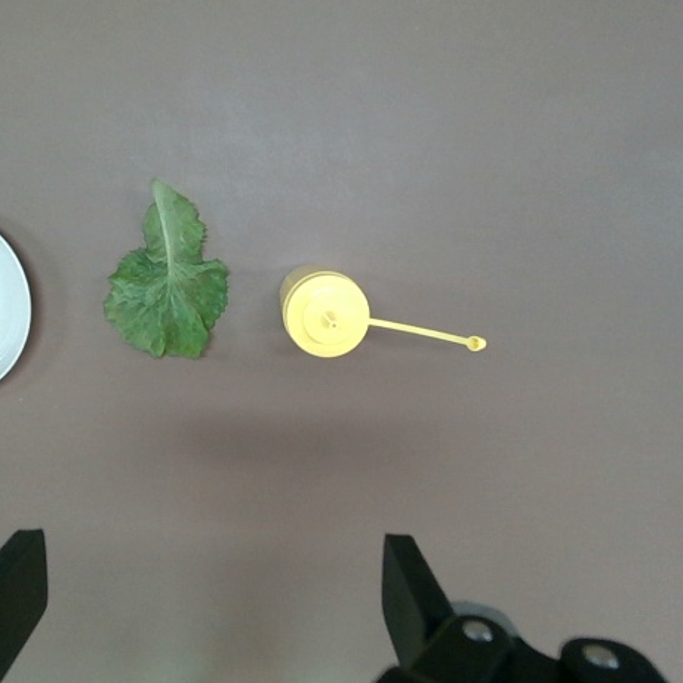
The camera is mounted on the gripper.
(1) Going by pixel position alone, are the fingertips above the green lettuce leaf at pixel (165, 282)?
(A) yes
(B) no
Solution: B
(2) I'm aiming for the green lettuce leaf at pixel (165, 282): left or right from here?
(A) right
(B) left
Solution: B
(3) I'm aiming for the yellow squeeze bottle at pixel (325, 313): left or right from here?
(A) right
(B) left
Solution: A
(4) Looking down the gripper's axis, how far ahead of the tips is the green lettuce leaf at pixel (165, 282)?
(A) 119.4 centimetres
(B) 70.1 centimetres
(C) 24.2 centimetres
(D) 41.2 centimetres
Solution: D
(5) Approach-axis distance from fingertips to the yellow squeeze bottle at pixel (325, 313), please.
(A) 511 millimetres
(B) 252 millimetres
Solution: B
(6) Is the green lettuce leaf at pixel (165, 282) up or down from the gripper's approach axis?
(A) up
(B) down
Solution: A
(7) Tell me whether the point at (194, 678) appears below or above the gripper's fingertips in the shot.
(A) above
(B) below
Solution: B
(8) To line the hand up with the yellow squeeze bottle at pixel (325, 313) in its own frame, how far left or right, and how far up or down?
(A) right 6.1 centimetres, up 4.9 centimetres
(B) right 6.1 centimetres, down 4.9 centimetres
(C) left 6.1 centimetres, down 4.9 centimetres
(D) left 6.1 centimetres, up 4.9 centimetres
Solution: A
